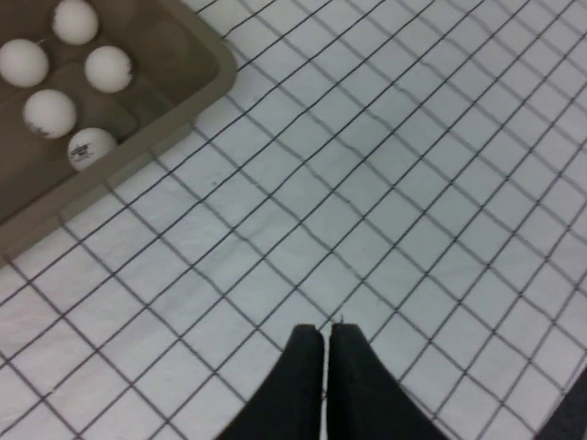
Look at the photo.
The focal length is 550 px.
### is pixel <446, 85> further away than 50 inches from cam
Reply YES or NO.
NO

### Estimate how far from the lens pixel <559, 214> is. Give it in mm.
552 millimeters

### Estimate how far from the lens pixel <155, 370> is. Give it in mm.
409 millimeters

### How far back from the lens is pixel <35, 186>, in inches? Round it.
17 inches

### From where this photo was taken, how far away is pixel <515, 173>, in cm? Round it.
56 centimeters

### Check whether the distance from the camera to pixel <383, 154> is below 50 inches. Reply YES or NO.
YES

